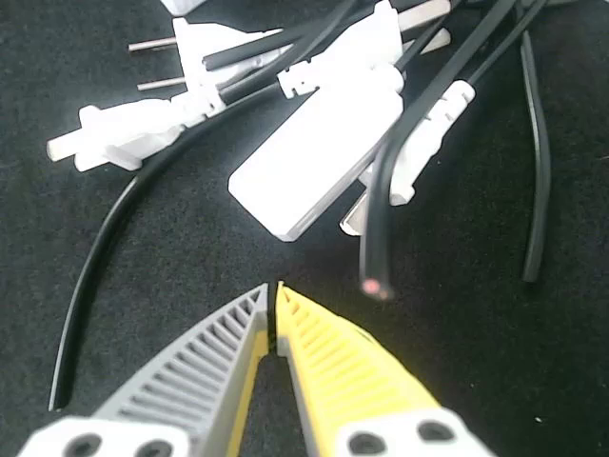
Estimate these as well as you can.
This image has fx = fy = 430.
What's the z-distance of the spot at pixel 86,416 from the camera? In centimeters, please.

13 cm

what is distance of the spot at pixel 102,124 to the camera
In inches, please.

5 in

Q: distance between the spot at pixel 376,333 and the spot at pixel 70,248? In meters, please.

0.10 m

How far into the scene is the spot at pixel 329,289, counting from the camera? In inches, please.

5 in

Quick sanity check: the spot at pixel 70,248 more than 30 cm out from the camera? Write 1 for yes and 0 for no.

0

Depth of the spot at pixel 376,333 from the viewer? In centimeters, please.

13 cm

